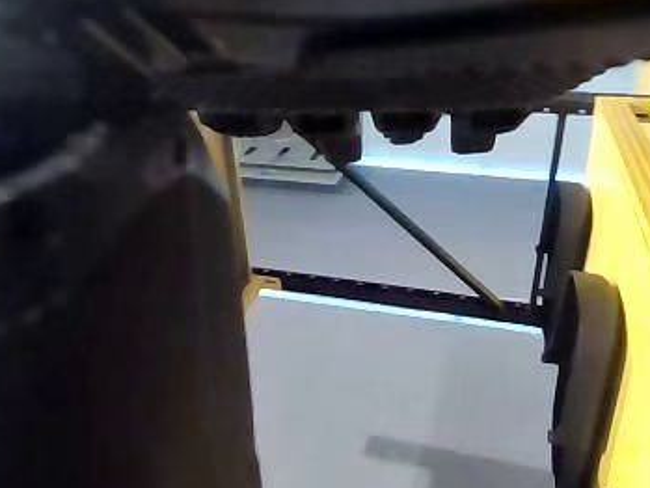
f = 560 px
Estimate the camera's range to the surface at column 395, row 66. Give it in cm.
6.2 cm
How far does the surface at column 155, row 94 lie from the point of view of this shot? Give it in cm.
6.0 cm
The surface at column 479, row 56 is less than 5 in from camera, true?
yes
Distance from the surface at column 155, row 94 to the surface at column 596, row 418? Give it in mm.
605 mm
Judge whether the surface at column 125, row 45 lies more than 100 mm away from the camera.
no
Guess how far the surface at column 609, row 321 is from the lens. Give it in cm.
53.7 cm
